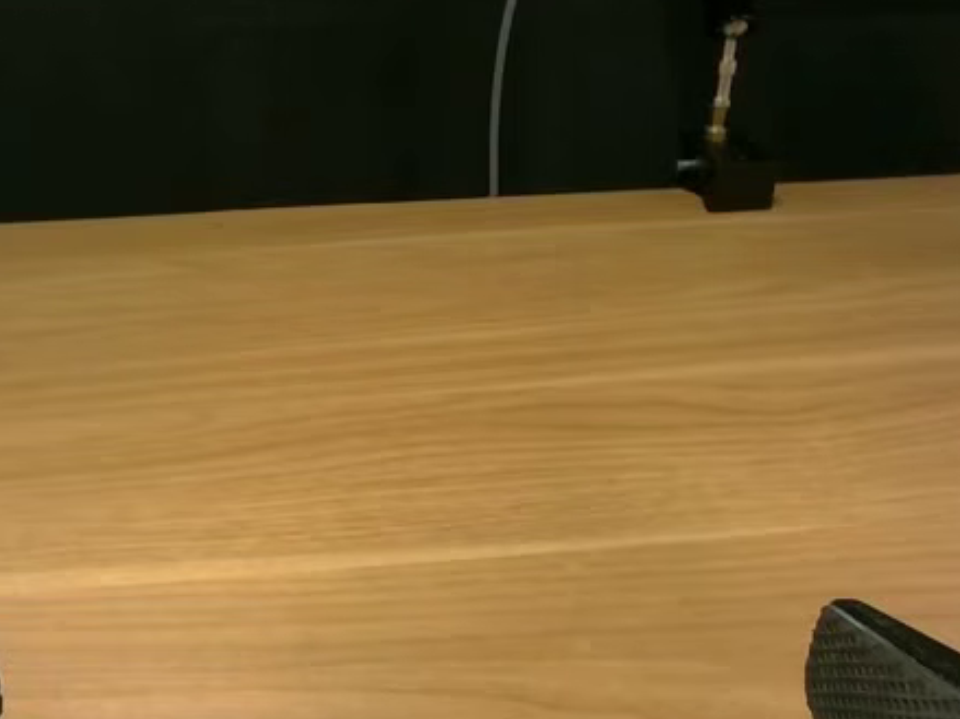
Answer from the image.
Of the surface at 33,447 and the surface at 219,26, the surface at 33,447 is lower.
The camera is 224 mm above the table.
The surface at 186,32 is 105 mm above the table.
